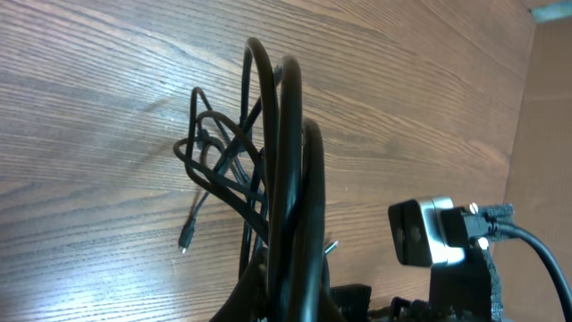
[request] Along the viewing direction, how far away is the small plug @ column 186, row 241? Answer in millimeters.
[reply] 340
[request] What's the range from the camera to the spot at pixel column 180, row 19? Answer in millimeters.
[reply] 309
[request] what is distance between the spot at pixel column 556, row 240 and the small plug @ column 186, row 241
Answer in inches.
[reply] 34.5
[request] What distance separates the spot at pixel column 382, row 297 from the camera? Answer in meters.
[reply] 0.560
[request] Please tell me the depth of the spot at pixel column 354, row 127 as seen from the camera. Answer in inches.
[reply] 18.4
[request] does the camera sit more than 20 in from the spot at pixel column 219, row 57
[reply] No.
